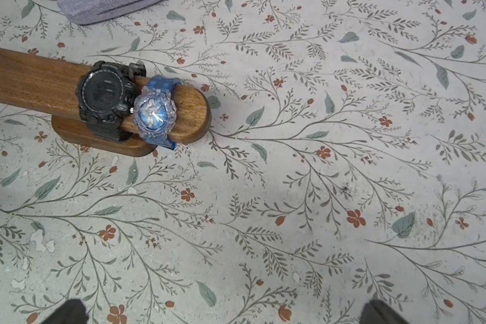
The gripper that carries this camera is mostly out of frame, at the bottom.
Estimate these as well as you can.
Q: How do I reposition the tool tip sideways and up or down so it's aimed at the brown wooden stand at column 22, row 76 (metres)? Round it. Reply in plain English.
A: I'd say 0.20 m left and 0.02 m up.
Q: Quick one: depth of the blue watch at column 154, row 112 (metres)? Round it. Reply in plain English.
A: 0.25 m.
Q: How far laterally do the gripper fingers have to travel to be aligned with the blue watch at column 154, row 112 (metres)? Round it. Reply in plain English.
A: From here, 0.06 m left.
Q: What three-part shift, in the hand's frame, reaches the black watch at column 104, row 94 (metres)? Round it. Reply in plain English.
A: Go 0.11 m left, 0.01 m up and 0.19 m forward.
